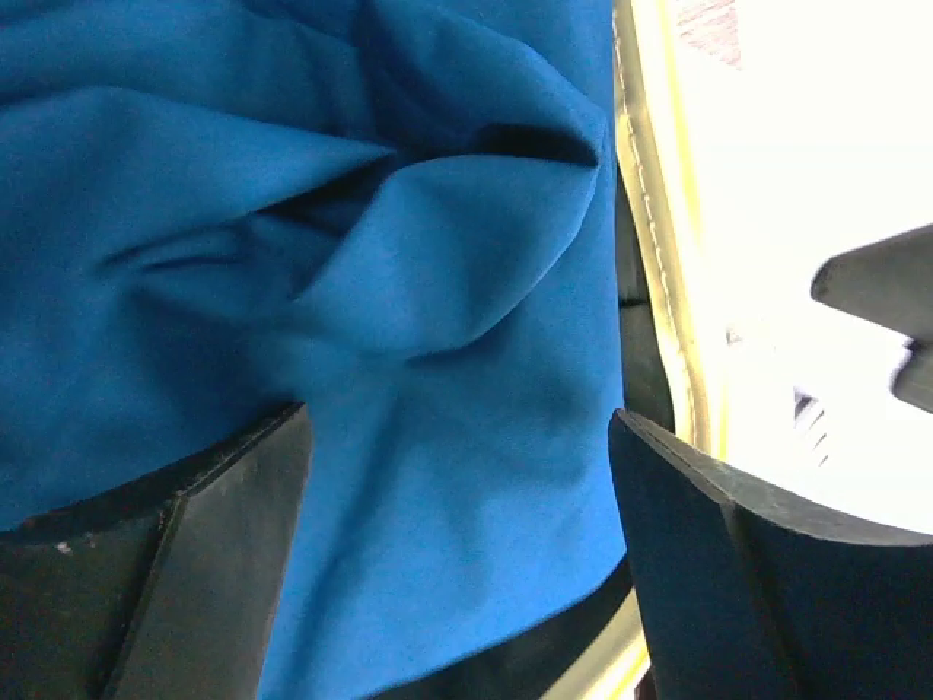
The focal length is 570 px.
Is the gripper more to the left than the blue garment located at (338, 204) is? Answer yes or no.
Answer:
no
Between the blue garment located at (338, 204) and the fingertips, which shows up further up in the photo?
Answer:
In the photo, the blue garment located at (338, 204) appears further up.
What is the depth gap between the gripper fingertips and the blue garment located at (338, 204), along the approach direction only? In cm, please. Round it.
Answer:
Roughly 3 centimetres ahead of the tips.
